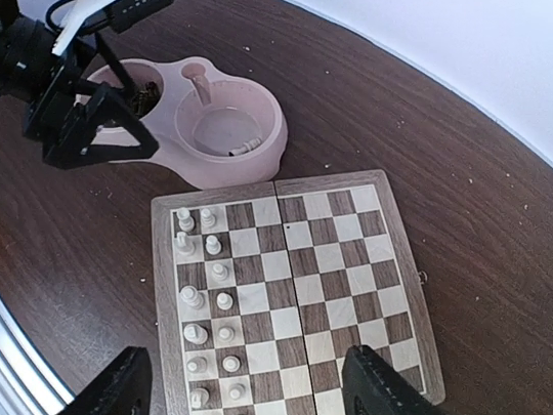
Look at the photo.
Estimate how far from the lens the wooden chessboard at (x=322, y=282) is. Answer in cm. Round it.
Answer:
34
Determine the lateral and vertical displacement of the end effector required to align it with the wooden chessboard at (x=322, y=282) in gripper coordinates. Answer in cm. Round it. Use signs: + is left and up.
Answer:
[-8, -15]
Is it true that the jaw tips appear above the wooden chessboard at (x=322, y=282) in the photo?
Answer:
no
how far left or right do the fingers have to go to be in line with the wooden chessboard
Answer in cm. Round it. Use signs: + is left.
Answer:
-8
